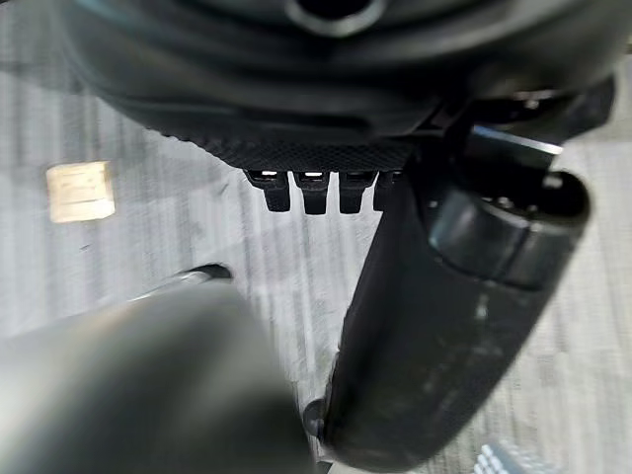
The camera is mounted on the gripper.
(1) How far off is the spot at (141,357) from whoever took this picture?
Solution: I'd say 7.8 cm.
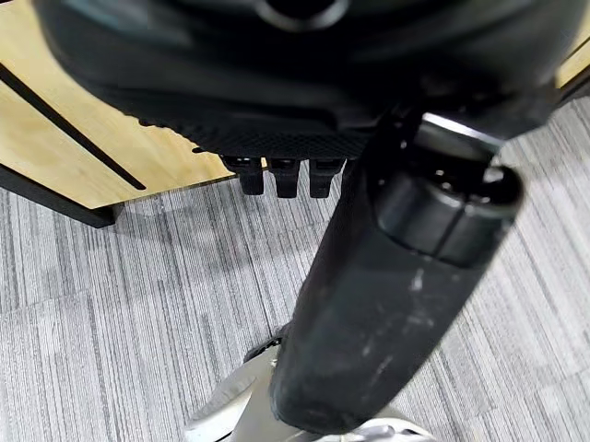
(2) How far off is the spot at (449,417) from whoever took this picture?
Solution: I'd say 58.5 cm.
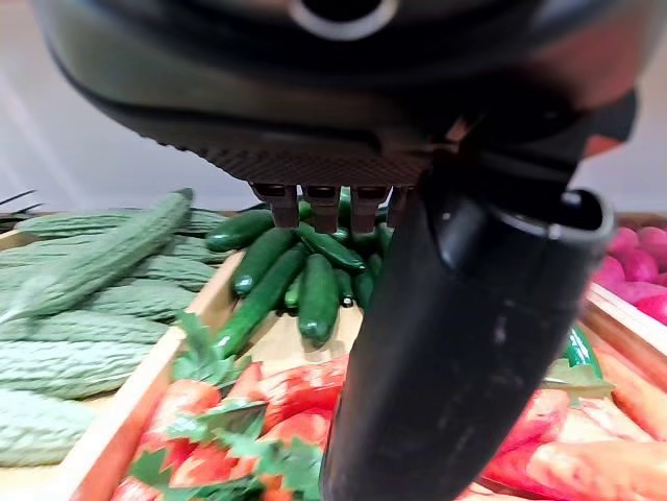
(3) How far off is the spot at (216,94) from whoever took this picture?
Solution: I'd say 4.7 cm.
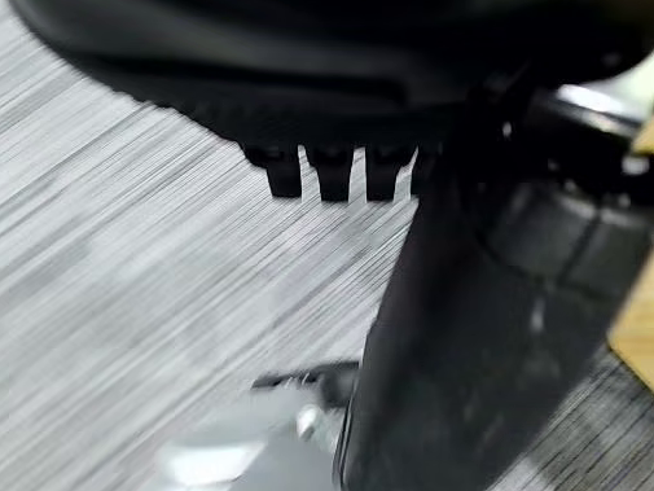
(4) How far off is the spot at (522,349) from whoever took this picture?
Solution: I'd say 5.1 cm.
